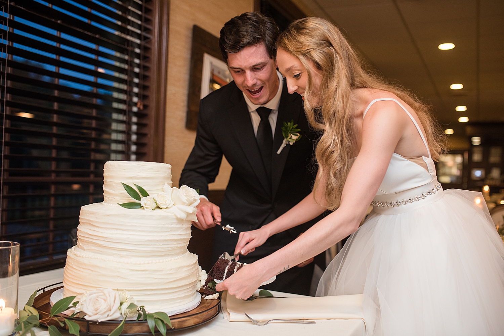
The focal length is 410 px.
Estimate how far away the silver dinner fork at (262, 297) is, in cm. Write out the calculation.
Edge pixels: (246, 301), (285, 297)
Real size: about 13.2 cm
Apparent size = sqrt((285 - 246)^2 + (301 - 297)^2) = 39 px
Distance = focal length * real size / apparent size = 410 * 13.2 / 39 = 138.8 cm
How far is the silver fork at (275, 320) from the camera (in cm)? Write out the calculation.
Edge pixels: (244, 314), (315, 322)
Real size: about 20.9 cm
Apparent size = sqrt((315 - 244)^2 + (322 - 314)^2) = 71 px
Distance = focal length * real size / apparent size = 410 * 20.9 / 71 = 120.7 cm
